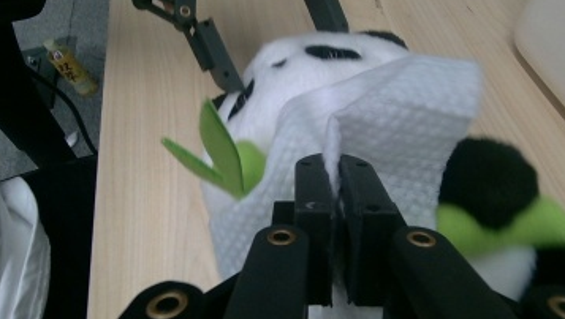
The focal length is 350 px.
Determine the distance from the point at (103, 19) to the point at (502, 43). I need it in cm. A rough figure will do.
149 cm
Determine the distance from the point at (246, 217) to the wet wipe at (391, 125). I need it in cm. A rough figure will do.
6 cm
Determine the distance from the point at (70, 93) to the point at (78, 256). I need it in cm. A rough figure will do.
108 cm
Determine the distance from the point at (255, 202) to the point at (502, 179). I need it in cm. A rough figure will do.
8 cm
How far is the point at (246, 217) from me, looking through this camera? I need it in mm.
116 mm
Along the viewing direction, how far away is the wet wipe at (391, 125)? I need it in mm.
96 mm
